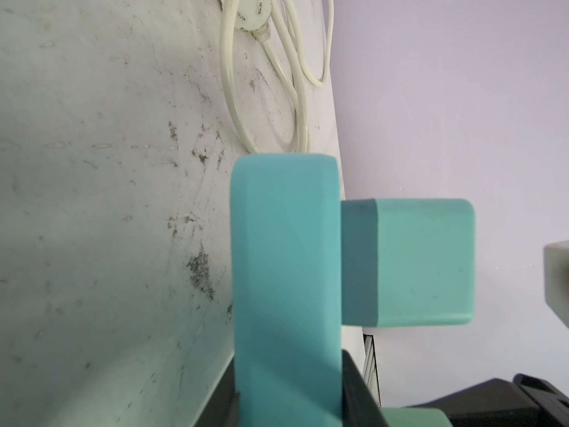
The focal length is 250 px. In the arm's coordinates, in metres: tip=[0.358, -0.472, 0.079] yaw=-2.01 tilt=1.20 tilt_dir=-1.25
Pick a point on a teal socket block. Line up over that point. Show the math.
Teal socket block: at (407, 240)
Where the gripper would land: (174, 350)
Offset right in the image ≈ -0.004 m
Offset up in the image ≈ 0.041 m
Image right, in the arm's axes = (cos(yaw), sin(yaw)) = (cos(-2.01), sin(-2.01)) = (-0.425, -0.905)
Image up, in the arm's axes = (-sin(yaw), cos(yaw)) = (0.905, -0.425)
Move = offset right · image right + offset up · image up = -0.004 · (-0.425, -0.905) + 0.041 · (0.905, -0.425) = (0.039, -0.014) m
New position = tip + move = (0.358, -0.472) + (0.039, -0.014) = (0.397, -0.486) m
Distance to move = √(0.039² + (-0.014)²) = 0.041 m
Lined up already (within 0.02 m)? 0.041 ≥ 0.02, so no
